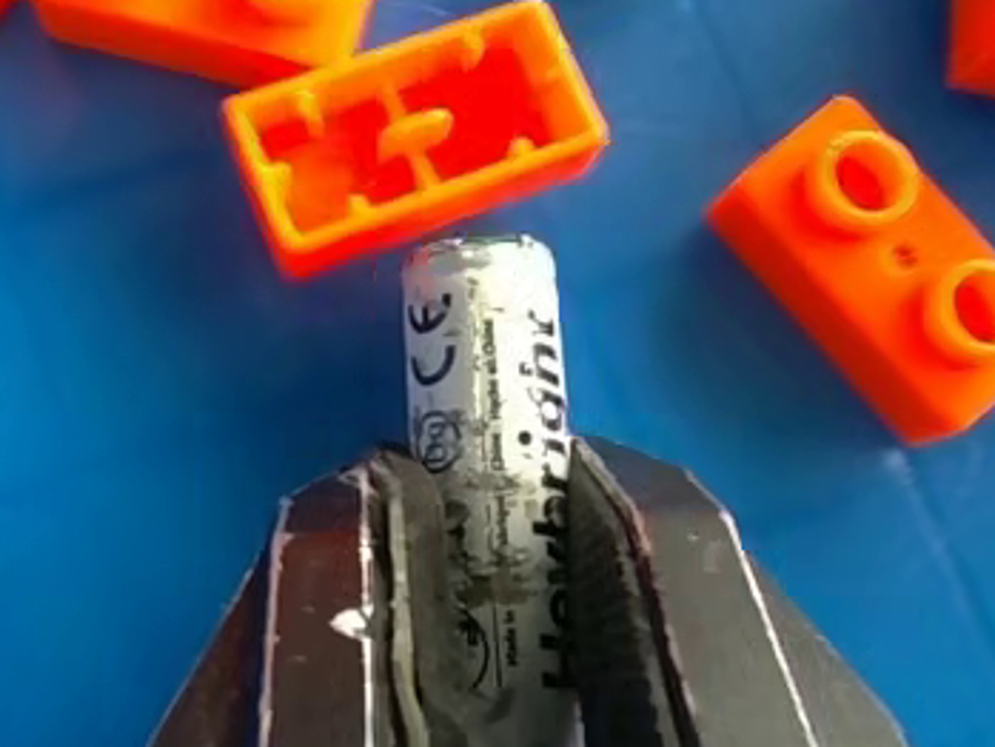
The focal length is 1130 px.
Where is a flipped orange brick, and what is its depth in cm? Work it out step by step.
Position in the image: (420, 135)
Edge pixels: (250, 193), (582, 79)
Size in the image = sqrt((582 - 250)^2 + (193 - 79)^2) = 351 px
Actual size ≈ 3.3 cm
Distance from the camera = focal length * actual size / size in the image = 1130 * 3.3 / 351 = 10.6 cm
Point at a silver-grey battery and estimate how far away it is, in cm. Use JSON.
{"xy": [488, 397], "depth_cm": 9.5}
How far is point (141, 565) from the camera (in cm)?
11.0
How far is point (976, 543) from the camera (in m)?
0.116
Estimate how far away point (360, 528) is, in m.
0.079
